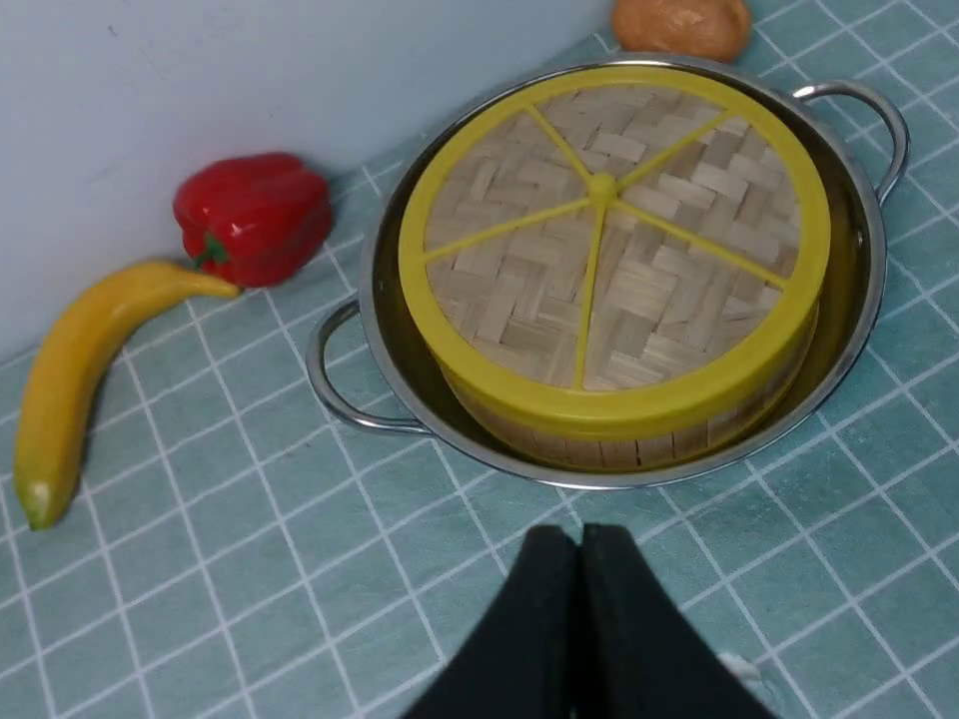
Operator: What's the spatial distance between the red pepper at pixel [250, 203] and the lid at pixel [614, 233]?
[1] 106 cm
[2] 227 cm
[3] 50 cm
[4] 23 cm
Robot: 4
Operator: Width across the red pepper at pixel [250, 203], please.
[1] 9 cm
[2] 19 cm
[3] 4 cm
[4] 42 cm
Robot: 1
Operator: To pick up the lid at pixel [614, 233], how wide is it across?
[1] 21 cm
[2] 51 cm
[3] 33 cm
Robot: 1
